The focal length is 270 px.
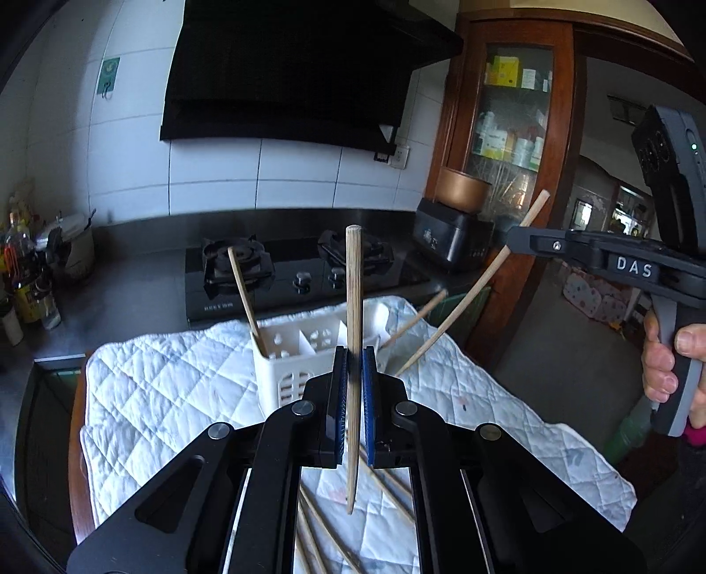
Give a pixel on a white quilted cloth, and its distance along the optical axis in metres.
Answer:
(155, 379), 0.339 metres

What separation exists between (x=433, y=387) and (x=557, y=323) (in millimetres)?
3051

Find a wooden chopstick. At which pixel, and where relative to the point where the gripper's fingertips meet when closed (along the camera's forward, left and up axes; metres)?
(353, 309), offset (-0.016, 0.001, 0.025)

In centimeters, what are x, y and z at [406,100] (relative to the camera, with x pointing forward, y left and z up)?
(101.3, -22.6, 83.9)

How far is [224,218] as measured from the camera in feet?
2.848

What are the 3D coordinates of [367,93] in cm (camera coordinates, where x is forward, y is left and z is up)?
(83.3, -4.3, 71.5)

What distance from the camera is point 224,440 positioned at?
6.1 centimetres

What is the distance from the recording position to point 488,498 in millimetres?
45

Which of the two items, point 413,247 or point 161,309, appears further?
point 413,247

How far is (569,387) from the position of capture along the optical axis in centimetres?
163.3

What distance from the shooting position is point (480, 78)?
92.5 cm

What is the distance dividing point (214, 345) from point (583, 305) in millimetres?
4226

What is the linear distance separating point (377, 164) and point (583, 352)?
111.26 inches

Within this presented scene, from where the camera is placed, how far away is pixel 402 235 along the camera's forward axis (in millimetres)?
1323

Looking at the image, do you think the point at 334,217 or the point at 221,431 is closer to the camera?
the point at 221,431

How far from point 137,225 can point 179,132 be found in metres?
0.343

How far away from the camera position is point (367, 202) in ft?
3.917

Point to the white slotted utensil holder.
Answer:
(299, 353)

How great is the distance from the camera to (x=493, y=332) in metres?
1.129
